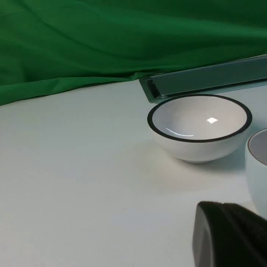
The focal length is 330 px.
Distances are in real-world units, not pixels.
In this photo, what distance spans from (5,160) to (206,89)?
34.5 cm

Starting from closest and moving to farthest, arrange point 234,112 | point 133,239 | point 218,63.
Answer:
point 133,239
point 234,112
point 218,63

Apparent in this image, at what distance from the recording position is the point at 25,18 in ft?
1.912

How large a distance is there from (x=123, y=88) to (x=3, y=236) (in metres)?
0.366

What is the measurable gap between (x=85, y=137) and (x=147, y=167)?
12.0 centimetres

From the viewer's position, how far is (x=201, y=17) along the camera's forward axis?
632 mm

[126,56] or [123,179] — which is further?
[126,56]

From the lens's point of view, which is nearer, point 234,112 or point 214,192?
point 214,192

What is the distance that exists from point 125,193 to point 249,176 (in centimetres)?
13.2

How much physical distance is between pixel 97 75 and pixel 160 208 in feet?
1.208

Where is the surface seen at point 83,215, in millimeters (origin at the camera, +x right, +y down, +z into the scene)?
(-53, 87, 350)

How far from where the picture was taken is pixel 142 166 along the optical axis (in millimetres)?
413

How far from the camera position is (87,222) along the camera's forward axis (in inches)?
13.46

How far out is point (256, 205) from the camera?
1.042 ft

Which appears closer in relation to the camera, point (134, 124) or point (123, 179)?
point (123, 179)

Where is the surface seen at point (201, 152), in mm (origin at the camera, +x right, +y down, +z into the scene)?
(70, 20, 361)

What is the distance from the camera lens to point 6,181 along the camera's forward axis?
0.414 m

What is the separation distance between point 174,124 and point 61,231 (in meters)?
0.195

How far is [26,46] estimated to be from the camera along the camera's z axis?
60.7 cm

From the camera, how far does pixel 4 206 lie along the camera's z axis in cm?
37.4

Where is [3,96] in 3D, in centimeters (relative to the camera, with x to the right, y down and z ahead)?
(-24.6, -6.9, 61.2)

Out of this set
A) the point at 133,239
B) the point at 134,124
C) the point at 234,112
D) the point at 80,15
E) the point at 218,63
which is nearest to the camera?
the point at 133,239

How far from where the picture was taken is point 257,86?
57.1 cm
